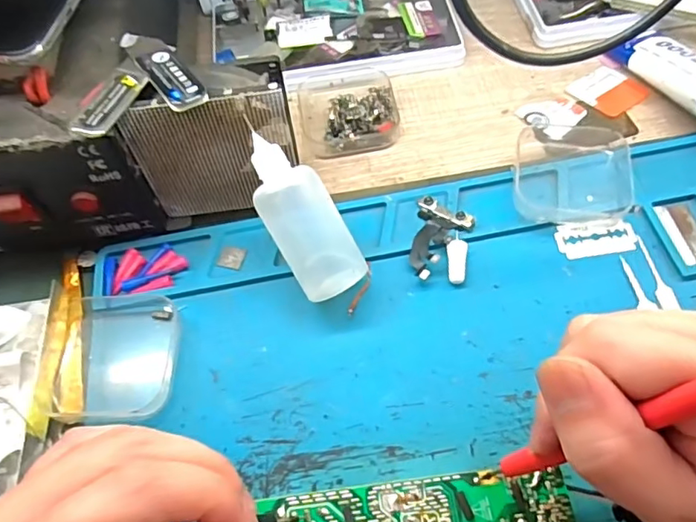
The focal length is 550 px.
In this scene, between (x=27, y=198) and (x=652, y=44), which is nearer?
(x=27, y=198)

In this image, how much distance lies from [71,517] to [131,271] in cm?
17.5

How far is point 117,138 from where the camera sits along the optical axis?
0.872 ft

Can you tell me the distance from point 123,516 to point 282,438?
0.110 meters

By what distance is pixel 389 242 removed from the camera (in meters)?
0.307

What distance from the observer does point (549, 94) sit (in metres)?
0.363

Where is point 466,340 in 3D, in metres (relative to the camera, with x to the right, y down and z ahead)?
(0.060, 0.041, 0.276)

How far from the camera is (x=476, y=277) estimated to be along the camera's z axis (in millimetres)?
293

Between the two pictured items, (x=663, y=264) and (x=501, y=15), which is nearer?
(x=663, y=264)

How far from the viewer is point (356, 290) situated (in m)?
0.293

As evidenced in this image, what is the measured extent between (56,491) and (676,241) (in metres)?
0.305

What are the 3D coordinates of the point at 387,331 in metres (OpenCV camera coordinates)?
(0.021, 0.036, 0.283)

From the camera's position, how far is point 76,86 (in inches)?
10.64

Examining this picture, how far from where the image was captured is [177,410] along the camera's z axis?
270 mm

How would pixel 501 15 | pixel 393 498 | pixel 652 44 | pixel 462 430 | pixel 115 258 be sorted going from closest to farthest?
pixel 393 498, pixel 462 430, pixel 115 258, pixel 652 44, pixel 501 15

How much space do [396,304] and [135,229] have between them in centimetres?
15.3

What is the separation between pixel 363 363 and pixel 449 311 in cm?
5.3

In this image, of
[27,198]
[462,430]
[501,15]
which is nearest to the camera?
[462,430]

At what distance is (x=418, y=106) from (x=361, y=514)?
25.8 centimetres

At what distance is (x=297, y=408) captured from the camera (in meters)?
0.266

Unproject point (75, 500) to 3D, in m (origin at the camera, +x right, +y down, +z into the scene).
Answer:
(-0.077, 0.068, 0.158)

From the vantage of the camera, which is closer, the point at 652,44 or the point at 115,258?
the point at 115,258

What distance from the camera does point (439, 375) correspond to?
268 millimetres
